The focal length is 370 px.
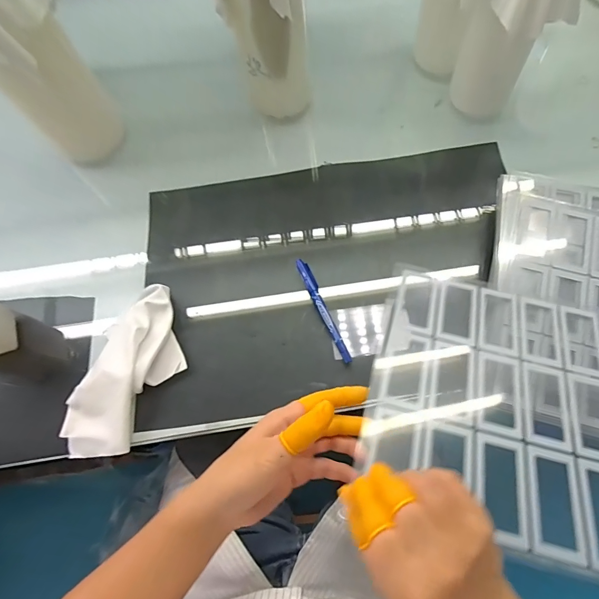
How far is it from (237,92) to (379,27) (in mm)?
452

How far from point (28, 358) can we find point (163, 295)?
0.183 m

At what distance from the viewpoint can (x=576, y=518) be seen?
0.235 metres

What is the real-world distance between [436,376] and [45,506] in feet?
4.880

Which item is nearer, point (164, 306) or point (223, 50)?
point (164, 306)

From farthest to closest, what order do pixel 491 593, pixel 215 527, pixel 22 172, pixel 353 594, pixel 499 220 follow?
1. pixel 22 172
2. pixel 499 220
3. pixel 353 594
4. pixel 215 527
5. pixel 491 593

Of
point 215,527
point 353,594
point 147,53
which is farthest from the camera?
point 147,53

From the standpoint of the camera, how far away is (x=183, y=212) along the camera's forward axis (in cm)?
75.6

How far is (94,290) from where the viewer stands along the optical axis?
1.269m

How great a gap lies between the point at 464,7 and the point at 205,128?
43.2 centimetres

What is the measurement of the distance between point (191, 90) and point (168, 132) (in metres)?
0.074

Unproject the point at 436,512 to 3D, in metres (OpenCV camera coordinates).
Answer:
(0.081, 0.126, 0.195)

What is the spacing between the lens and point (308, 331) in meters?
0.433

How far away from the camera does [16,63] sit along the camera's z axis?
1.492 feet

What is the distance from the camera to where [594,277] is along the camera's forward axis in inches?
14.86

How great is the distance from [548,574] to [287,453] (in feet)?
4.060

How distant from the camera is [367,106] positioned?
1005 millimetres

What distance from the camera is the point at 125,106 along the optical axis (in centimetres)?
60.2

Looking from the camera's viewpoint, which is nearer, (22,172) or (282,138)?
(282,138)

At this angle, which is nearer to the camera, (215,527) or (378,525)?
(378,525)

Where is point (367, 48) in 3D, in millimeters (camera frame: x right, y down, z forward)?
(175, -587, 934)

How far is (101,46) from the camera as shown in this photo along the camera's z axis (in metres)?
0.541

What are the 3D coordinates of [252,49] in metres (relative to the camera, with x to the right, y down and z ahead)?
(-0.051, -0.307, 0.512)
